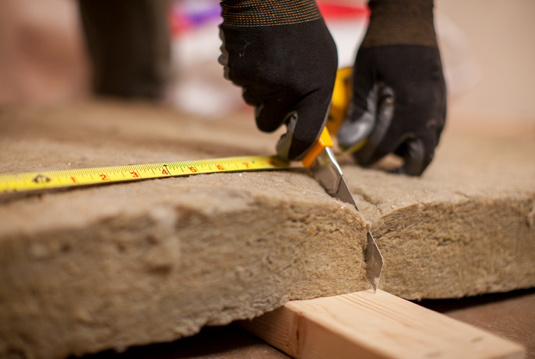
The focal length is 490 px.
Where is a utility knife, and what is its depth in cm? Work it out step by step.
Position in the image: (341, 192)
Opposite edges: (316, 142), (376, 290)
Size in the image = sqrt((376 - 316)^2 + (290 - 142)^2) = 160 px
Physical size: about 13.0 cm
Distance = focal length * physical size / size in the image = 490 * 13.0 / 160 = 39.8 cm
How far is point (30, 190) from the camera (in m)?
0.313
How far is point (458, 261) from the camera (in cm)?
41.4
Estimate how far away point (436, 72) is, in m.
0.469
